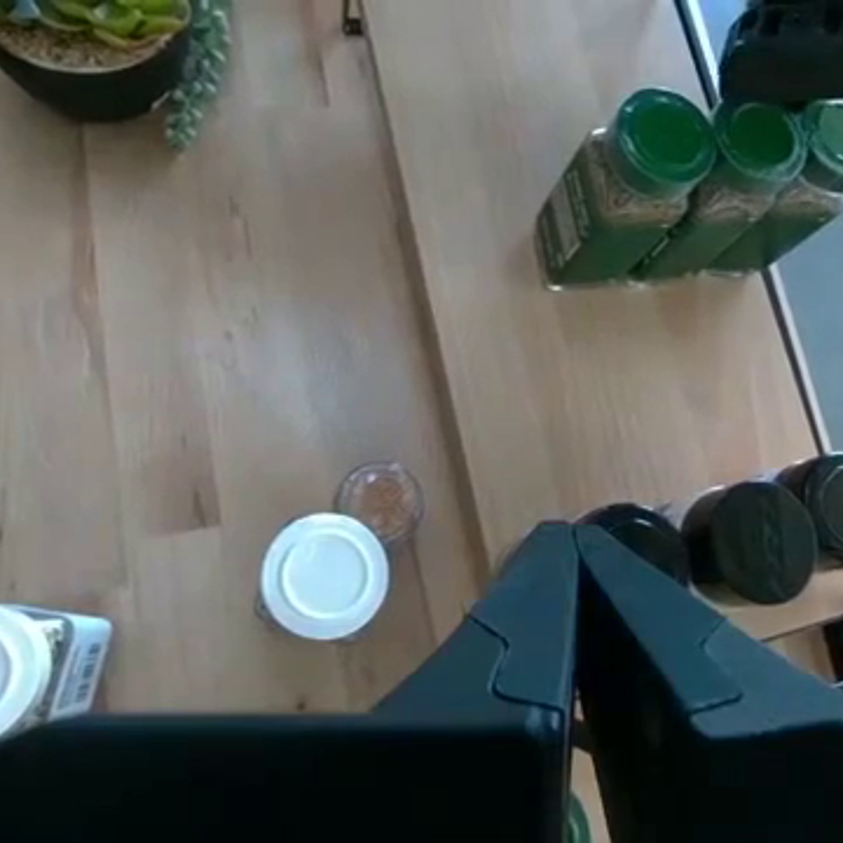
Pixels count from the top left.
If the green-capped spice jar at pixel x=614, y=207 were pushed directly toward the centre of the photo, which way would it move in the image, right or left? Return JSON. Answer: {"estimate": "left"}
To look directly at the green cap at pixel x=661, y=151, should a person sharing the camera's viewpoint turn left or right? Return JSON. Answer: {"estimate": "right"}
